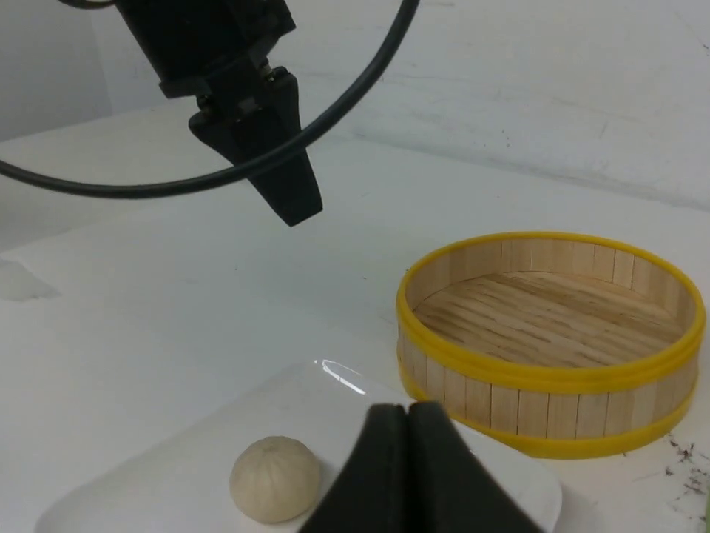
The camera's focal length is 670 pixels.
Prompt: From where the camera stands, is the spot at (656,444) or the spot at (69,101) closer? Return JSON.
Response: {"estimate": "spot at (656,444)"}

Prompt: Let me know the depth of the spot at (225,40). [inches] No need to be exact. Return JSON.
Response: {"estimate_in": 12}

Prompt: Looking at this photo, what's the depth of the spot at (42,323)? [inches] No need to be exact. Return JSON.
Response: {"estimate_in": 25}

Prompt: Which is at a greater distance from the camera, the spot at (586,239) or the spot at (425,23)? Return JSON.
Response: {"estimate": "spot at (425,23)"}

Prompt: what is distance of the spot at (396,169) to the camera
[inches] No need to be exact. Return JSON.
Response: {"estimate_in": 40}

